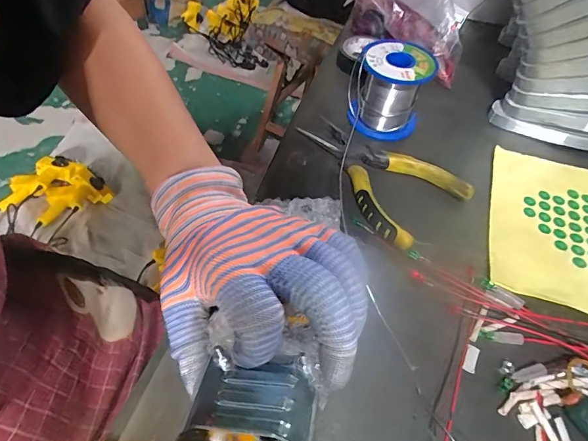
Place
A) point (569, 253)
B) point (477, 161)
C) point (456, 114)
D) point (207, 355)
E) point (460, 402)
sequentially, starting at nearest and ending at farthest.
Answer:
point (207, 355) → point (460, 402) → point (569, 253) → point (477, 161) → point (456, 114)

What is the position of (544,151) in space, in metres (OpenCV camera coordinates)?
(0.246, -0.068, 0.379)

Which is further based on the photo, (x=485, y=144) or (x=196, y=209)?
(x=485, y=144)

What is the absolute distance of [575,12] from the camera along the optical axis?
0.293 m

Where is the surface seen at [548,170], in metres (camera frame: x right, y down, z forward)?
(0.231, -0.045, 0.350)

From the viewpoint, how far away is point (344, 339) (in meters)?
0.175

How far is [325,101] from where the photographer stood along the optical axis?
0.399 m

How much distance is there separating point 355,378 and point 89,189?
1191 millimetres

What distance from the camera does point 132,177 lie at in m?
1.374

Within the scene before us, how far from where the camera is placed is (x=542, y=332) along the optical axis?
0.248m

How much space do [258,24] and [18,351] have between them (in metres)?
1.024

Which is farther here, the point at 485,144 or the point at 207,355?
the point at 485,144

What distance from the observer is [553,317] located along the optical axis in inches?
10.14

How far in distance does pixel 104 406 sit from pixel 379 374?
230mm

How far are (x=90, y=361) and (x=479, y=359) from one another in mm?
296

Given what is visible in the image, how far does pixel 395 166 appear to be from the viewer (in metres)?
0.331

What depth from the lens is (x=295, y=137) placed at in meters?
0.353

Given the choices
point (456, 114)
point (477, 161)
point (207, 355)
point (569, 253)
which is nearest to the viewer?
point (207, 355)

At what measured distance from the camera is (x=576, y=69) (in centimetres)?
32.6

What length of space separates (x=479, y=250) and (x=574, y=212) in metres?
0.100

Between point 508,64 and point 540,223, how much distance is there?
21.8 centimetres

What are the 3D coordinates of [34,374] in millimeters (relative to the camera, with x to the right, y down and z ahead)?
(-178, 105, 256)

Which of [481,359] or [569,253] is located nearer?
[481,359]
